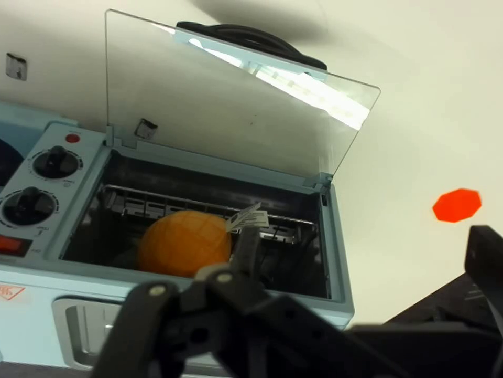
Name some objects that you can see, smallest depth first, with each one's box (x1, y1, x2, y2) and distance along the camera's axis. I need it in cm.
orange plush ball: [138, 211, 231, 277], 35.7 cm
red octagonal sticker: [432, 188, 482, 223], 54.0 cm

